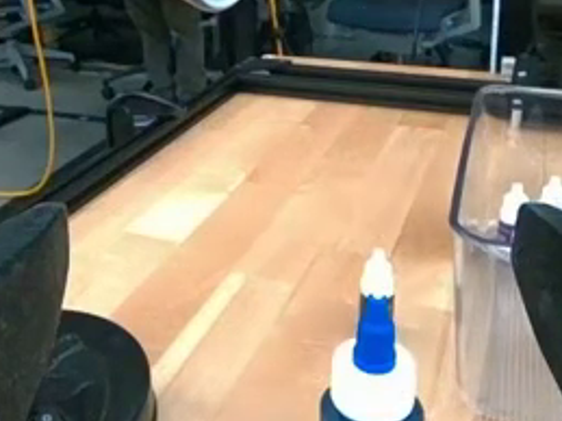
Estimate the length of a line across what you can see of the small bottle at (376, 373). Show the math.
True size ≈ 2.6 cm
Edges: (332, 371), (414, 375)
Size in the image = √((414 - 332)² + (375 - 371)²) = 82 px
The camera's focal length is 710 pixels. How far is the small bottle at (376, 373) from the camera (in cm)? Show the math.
Distance = focal length · true size / size in the image = 710 · 2.6 / 82 = 22.5 cm
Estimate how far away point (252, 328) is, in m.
0.401
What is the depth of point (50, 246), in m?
0.097
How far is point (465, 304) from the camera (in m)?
0.312
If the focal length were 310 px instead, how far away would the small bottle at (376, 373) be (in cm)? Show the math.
Distance = focal length · true size / size in the image = 310 · 2.6 / 82 = 9.8 cm
